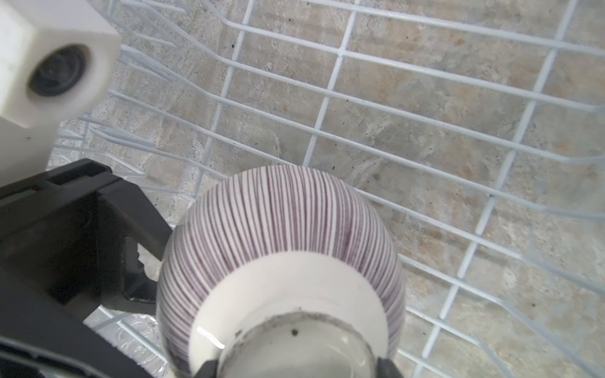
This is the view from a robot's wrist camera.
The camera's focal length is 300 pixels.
The depth of the small purple-striped bowl near x=284, y=227 is 10 centimeters.
The segment joining the spot at pixel x=42, y=92 and the small purple-striped bowl near x=284, y=227 has a length of 8 centimeters.
Out of the spot at pixel x=393, y=227 and the spot at pixel x=42, y=92, the one further from the camera is the spot at pixel x=393, y=227.
The distance from the camera to the spot at pixel x=560, y=33 is 18 centimeters.
The depth of the spot at pixel x=454, y=316 is 19 centimeters.
The camera is separated from the spot at pixel x=535, y=73 by 18 centimeters.
The spot at pixel x=562, y=25 is at a depth of 18 centimeters.
